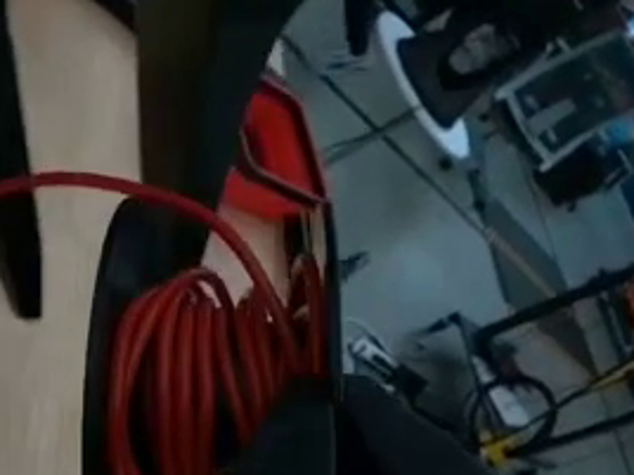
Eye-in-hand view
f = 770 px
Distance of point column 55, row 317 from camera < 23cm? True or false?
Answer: False
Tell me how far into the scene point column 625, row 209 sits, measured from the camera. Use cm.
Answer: Roughly 470.6cm from the viewpoint.
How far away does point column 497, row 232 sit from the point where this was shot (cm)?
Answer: Looks like 413.9cm.
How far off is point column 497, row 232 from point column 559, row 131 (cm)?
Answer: I'd say 73.8cm.
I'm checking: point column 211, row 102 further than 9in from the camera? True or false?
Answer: False
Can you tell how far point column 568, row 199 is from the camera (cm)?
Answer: I'd say 482.3cm.
